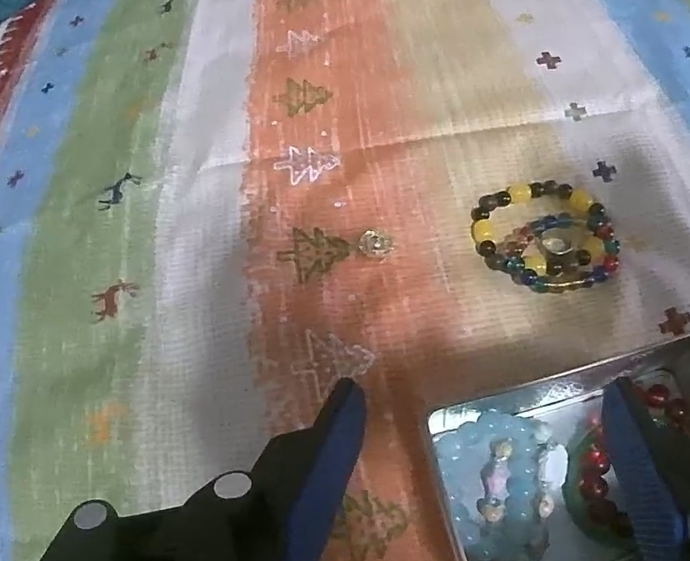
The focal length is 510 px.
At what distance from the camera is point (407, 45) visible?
1.221ft

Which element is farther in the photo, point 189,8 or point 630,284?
point 189,8

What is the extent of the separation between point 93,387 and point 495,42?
0.38m

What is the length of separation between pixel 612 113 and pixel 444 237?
16.3 cm

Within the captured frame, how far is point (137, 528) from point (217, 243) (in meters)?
0.24

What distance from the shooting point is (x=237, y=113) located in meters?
0.35

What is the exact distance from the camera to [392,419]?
0.797 feet

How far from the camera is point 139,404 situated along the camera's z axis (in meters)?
0.27

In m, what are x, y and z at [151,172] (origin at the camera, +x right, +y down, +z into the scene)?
(-0.141, -0.073, 0.342)

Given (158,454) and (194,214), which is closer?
(158,454)

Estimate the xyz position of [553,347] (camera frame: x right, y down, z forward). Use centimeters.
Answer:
(10.7, 3.6, 24.9)

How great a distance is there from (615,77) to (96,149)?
411 mm

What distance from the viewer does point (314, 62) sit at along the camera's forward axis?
0.37 m

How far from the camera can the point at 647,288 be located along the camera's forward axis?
253 mm

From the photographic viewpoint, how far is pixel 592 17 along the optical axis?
1.207 ft

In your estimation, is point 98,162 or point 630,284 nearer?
point 630,284

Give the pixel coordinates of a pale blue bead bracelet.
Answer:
[473, 455]

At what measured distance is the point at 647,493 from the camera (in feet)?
0.25
